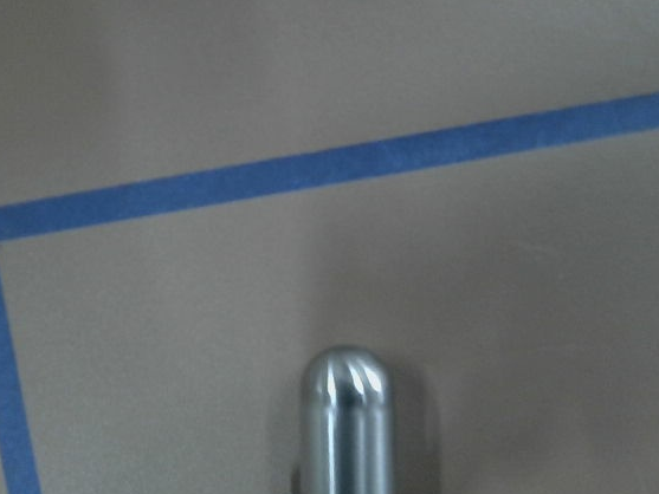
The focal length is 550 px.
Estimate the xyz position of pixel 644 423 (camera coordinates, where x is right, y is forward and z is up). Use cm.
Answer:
(8.7, 15.5, -4.9)

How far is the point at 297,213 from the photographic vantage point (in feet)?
0.499

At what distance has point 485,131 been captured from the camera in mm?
151

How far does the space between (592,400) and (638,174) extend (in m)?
0.063

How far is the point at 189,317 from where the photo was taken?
15.4 centimetres

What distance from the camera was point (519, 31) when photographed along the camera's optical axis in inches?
5.85

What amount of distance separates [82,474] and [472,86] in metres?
0.155

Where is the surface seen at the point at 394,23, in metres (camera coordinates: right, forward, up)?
(0.018, 0.149, 0.061)

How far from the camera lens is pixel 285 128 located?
151 millimetres

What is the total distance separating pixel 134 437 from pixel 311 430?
5.2 centimetres

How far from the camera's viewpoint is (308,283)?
0.153 m

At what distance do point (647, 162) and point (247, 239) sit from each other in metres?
0.111

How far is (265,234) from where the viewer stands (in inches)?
6.00

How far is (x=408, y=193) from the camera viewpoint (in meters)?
0.152

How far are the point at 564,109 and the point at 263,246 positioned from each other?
9.0cm

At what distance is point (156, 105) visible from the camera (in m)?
0.150

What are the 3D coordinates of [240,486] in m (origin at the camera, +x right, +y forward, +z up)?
(-0.025, 0.157, -0.068)

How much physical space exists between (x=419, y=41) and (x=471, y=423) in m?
0.106
